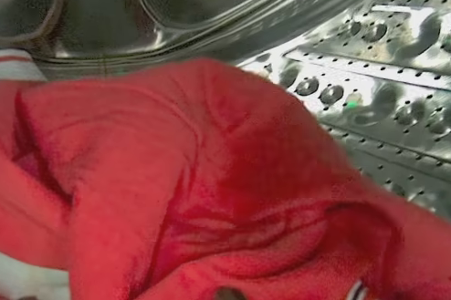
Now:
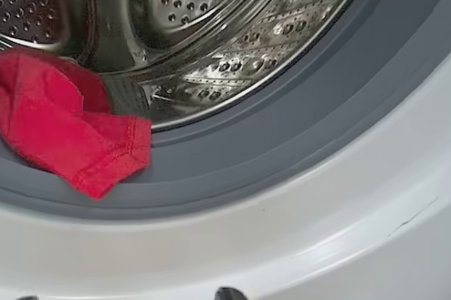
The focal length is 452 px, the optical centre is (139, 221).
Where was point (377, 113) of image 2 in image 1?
out of view
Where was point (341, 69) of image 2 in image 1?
out of view
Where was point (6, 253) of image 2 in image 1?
out of view
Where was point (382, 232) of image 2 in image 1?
out of view
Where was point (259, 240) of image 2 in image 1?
out of view
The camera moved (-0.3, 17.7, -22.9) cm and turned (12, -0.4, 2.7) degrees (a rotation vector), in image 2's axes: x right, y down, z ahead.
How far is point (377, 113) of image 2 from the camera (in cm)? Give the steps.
Match in image 1: out of view, so can't triangulate
Depth by eye ≈ 23.2 cm
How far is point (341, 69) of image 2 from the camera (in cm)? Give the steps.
Match in image 1: out of view, so can't triangulate
Depth by eye ≈ 23.6 cm
